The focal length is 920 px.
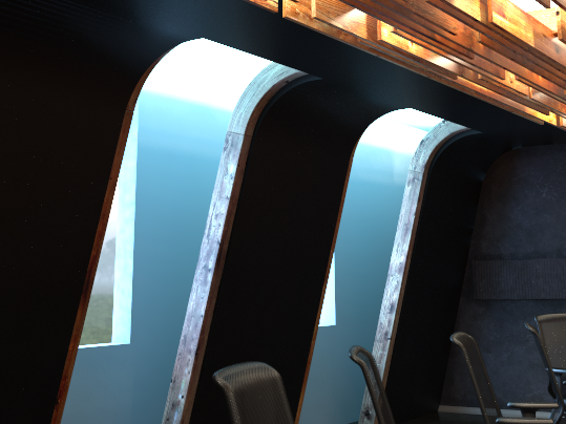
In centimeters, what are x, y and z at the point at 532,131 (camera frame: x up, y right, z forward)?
(84, 266, 974)

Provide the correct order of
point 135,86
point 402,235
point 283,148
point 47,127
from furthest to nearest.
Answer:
1. point 402,235
2. point 283,148
3. point 135,86
4. point 47,127

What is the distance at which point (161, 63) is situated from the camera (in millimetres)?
8259

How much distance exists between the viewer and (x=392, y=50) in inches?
221

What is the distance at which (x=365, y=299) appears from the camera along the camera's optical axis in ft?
36.9

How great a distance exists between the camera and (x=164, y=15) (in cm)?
527

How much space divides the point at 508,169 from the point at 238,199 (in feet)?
16.1

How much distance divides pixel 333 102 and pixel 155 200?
1.78 m

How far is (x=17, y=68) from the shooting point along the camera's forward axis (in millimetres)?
5288

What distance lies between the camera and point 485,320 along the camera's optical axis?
11294mm

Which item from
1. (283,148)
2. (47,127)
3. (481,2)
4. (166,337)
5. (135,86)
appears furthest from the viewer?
(166,337)

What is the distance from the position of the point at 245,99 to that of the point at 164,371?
249cm

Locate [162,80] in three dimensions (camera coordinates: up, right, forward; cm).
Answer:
(118, -109, 827)

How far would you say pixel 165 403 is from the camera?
8.21 m

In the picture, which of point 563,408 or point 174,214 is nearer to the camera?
point 563,408

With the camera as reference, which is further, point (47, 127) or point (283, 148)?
point (283, 148)

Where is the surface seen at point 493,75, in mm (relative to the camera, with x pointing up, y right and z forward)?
(944, 1467, 6342)

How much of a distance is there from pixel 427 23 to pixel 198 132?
13.0 ft

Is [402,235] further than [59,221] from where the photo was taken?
Yes

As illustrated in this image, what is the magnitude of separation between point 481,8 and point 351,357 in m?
2.08

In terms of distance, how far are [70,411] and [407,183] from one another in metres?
4.42

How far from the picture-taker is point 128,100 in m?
6.09

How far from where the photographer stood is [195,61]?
8.66 metres
